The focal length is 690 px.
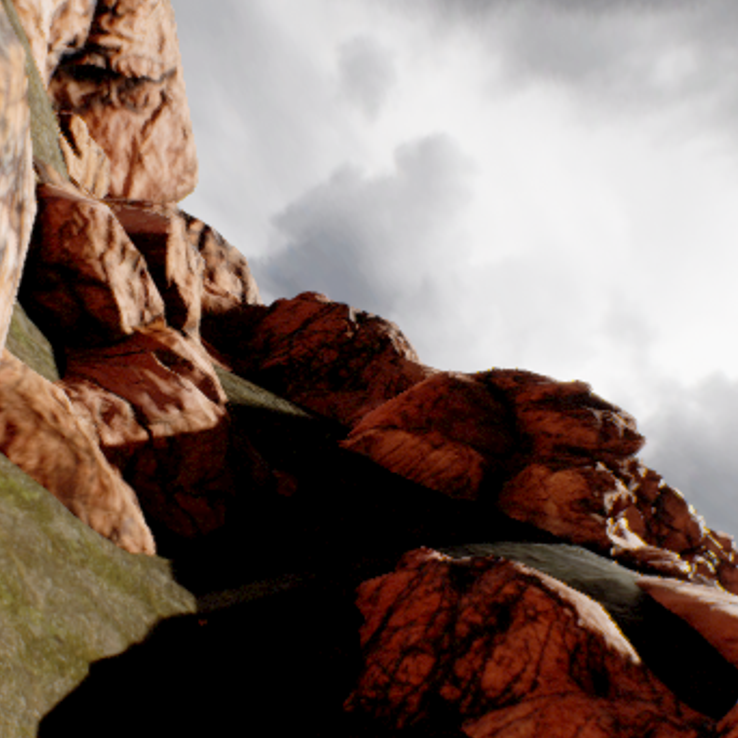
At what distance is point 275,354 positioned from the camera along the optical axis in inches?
1955

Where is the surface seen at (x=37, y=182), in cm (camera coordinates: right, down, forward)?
(-1286, -724, 2505)

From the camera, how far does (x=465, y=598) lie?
49.8ft

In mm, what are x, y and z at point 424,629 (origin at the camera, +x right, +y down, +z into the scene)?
(1047, 5443, 14877)

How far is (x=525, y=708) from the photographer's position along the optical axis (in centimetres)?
1325

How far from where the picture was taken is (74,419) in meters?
15.7

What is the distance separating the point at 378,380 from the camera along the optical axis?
5009 cm

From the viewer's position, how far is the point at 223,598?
1674cm

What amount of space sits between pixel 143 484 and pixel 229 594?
4.41 meters

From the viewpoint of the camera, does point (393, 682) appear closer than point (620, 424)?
Yes

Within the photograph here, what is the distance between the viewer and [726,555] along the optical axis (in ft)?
269

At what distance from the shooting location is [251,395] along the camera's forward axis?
37943mm

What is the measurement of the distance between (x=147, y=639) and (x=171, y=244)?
1893 cm

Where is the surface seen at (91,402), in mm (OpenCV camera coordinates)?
(-8289, 995, 19548)

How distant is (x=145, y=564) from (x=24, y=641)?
18.6 ft

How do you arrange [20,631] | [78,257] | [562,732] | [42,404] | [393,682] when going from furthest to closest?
[78,257] → [42,404] → [393,682] → [562,732] → [20,631]

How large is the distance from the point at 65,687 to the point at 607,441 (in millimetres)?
24091

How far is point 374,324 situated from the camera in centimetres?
5476

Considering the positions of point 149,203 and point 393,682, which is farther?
point 149,203

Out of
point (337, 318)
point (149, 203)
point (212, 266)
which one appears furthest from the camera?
point (212, 266)

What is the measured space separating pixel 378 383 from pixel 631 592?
3209cm

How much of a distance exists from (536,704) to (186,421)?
42.4 ft

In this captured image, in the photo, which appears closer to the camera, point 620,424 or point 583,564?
point 583,564
